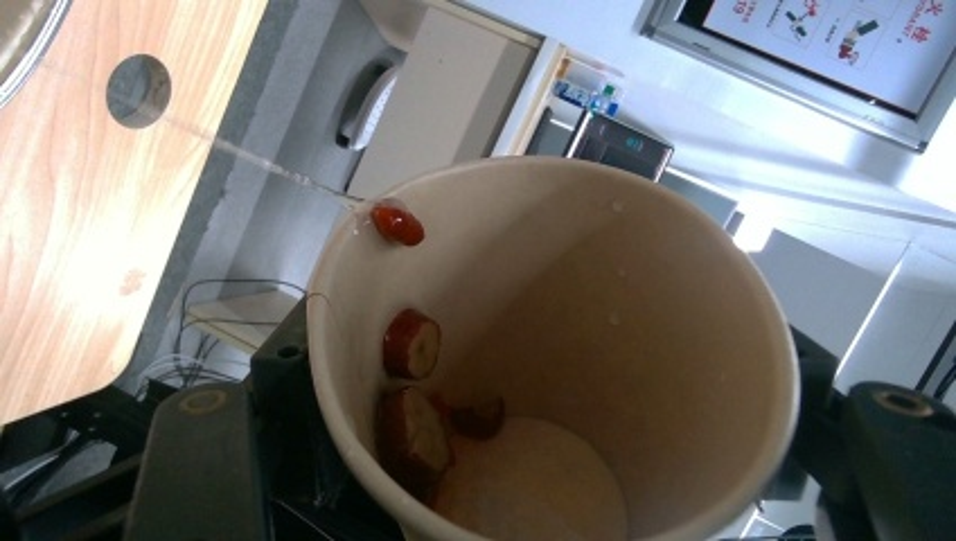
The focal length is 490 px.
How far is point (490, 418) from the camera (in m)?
0.14
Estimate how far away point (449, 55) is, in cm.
142.0
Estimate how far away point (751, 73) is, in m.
1.29
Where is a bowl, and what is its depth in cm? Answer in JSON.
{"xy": [598, 300], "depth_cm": 11.8}
